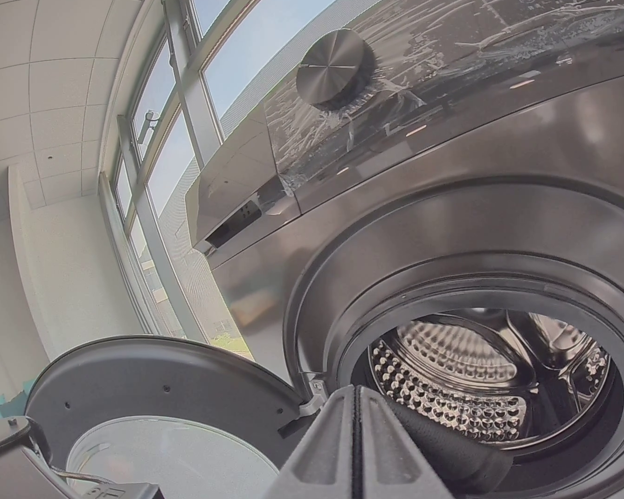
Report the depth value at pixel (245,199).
Approx. 0.248m.
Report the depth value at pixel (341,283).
Approx. 0.220m.
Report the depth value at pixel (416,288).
Approx. 0.176m.
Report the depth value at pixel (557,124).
Approx. 0.085m.
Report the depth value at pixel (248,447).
Approx. 0.238m.
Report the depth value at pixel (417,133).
Approx. 0.138m.
